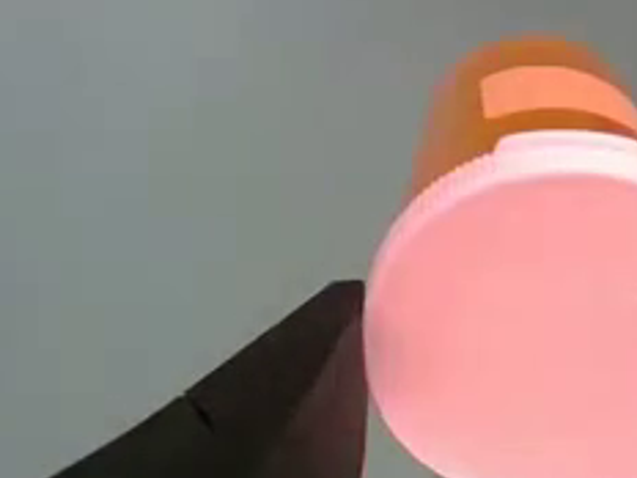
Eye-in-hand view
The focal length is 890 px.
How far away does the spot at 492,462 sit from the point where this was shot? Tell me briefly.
Estimated at 4.2 inches.
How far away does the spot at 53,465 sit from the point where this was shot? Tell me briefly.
Estimated at 16.3 inches.
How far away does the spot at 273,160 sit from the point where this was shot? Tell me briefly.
Estimated at 14.0 inches.
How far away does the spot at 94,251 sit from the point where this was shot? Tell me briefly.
Estimated at 15.5 inches.
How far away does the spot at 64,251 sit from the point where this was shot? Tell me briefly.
Estimated at 15.8 inches.
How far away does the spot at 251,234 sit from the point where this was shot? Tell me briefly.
Estimated at 14.3 inches.
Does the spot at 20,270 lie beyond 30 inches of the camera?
no
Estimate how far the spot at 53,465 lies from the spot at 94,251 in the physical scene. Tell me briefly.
Just about 3.8 inches.
